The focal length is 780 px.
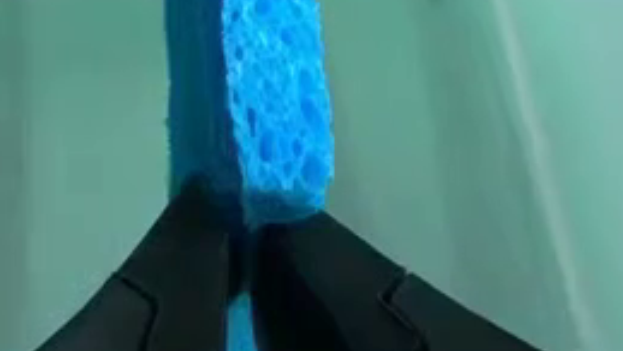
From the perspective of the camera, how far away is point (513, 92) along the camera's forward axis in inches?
8.86

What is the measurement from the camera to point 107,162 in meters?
0.211

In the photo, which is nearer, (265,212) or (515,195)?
(265,212)

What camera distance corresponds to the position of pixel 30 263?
200 mm

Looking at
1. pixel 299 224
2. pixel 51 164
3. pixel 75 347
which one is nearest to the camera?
pixel 75 347

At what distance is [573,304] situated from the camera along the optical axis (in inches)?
8.11

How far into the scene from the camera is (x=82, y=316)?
0.218 ft

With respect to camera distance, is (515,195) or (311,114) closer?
(311,114)

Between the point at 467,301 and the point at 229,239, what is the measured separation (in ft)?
0.417

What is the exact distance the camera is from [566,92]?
226mm

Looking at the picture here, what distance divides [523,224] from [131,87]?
11.0cm

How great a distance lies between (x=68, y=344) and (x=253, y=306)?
39 millimetres

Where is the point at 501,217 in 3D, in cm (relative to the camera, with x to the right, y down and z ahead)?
(4.7, 1.0, 21.2)

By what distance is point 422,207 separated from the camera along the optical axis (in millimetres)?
212

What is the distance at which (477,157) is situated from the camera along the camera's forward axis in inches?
8.56

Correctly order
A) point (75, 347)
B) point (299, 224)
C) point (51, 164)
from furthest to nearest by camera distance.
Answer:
point (51, 164) > point (299, 224) > point (75, 347)

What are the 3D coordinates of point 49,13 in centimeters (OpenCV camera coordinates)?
(-7.9, -4.9, 22.5)

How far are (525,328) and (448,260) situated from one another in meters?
0.023

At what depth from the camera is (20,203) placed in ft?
0.672

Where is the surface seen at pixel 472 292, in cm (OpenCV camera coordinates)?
(3.8, 2.8, 20.5)

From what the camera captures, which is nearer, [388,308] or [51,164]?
[388,308]

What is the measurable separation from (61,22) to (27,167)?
4.7 cm
